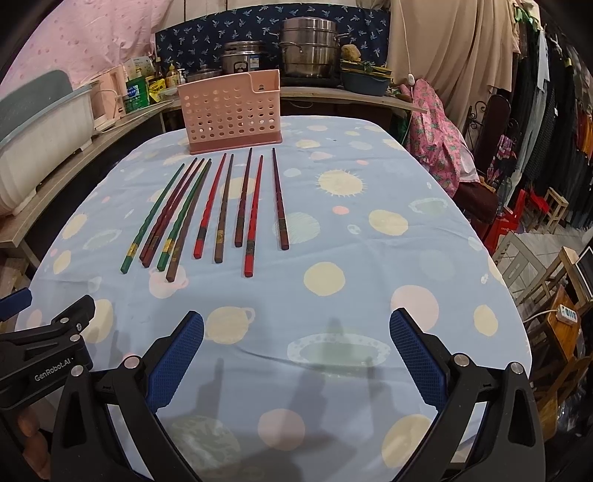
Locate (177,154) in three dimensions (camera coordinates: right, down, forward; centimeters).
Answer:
(-24.6, -19.4, 39.6)

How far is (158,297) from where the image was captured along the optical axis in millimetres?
179

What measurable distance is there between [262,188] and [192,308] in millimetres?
180

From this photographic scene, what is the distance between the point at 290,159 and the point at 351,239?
0.634ft

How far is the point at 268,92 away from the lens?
1.089 ft

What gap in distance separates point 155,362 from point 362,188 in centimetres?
29.5

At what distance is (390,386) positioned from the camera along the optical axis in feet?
0.428

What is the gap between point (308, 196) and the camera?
0.913 feet

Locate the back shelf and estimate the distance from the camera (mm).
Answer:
(309, 93), 723 mm

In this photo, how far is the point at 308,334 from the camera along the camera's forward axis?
0.162 metres

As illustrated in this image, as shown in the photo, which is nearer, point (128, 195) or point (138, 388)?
point (138, 388)

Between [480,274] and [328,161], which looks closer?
[480,274]

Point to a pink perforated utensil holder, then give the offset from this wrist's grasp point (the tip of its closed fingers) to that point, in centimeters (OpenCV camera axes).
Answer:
(232, 111), offset (-11.8, -28.1, 21.5)

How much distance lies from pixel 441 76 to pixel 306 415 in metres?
1.597

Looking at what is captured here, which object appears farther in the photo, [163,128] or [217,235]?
[163,128]

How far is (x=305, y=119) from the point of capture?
0.530 meters

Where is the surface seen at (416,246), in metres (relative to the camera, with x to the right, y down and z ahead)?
(0.125, -0.003, 0.220)

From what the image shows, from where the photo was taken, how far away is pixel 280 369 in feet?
0.470

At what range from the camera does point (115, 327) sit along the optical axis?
6.05 inches
